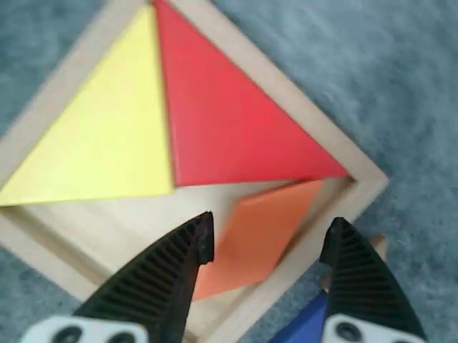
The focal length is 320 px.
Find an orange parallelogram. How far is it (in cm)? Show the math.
Location: (259, 234)
Edges: (211, 295), (294, 183)
Span in pixels = √((294 - 211)² + (295 - 183)²) = 139 px
Physical span ≈ 5.8 cm
Distance from the camera = focal length × physical span / span in pixels = 320 × 5.8 / 139 = 13.4 cm
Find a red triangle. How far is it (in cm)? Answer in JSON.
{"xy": [222, 121], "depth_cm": 12.2}
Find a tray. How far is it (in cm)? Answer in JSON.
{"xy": [366, 187], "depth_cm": 13.1}
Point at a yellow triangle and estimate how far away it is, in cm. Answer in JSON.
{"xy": [108, 150], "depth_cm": 12.2}
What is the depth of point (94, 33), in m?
0.12
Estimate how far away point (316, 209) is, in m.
0.13
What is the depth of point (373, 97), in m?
0.13
